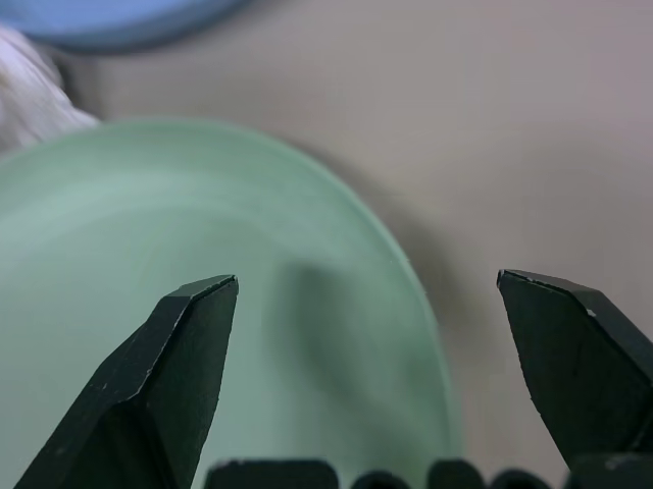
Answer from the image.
For this image, determine the depth of the surface at (181, 300). Answer in inches. Digits only.
3.1
For my depth test, please say which of the surface at (521, 333) and the surface at (309, 334) is the farther object.
surface at (309, 334)
which is deeper the surface at (289, 255) or the surface at (216, 386)
surface at (289, 255)
How far from the surface at (554, 296) is the surface at (521, 333) (inches)? Digits only.
0.6
If I'm looking through this camera, how far away is the surface at (554, 296) (inches)? Digits only.
3.2
the camera and the surface at (275, 208) more than 7 inches apart? Write 1 for yes and 0 for no.
0
